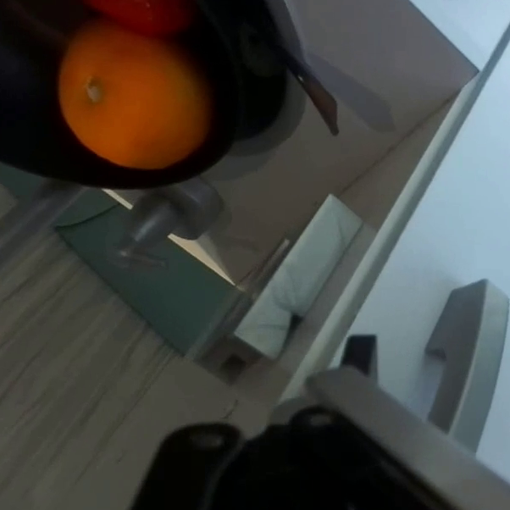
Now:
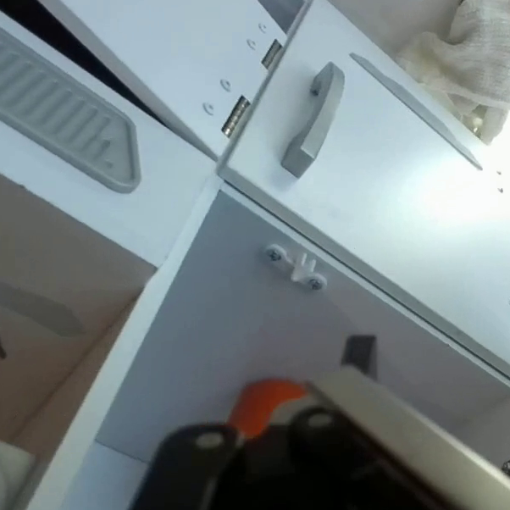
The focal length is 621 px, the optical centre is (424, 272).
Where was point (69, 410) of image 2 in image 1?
[389, 190]
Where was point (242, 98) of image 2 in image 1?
out of view
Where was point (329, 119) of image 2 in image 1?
out of view
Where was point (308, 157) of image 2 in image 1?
out of view
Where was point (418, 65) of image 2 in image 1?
out of view
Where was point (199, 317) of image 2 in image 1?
hidden
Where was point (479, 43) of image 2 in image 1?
out of view
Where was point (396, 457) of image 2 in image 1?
on the gripper
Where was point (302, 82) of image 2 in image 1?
out of view
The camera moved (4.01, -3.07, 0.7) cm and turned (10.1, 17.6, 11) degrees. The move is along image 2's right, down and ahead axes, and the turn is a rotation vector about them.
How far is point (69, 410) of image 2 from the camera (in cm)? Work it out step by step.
Match in image 1: (389, 190)
Lens distortion: small
Without the rotation = (389, 190) rotated by (-10.1, -17.6, -11) degrees = (184, 326)
Parallax in x = 184 - 69 = 115 px
Pixels from centre = 184 - 424 = -240 px
Depth = (focal length * move right - pixels from centre * move ahead) / parallax = (621 * 4.01 - (-240) * 0.7) / 115 = (2490.21 - (-168)) / 115 = 2658.21 / 115 = 23.1 cm
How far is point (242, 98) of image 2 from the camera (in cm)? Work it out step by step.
Match in image 1: out of view, so can't triangulate
Depth by eye: about 37.2 cm
